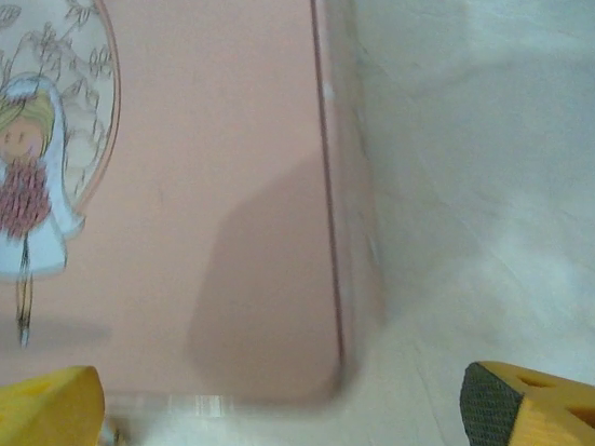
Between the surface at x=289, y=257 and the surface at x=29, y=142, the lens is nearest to the surface at x=289, y=257.
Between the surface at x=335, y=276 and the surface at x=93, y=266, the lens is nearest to the surface at x=335, y=276.
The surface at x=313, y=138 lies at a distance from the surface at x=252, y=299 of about 4.5 centimeters.
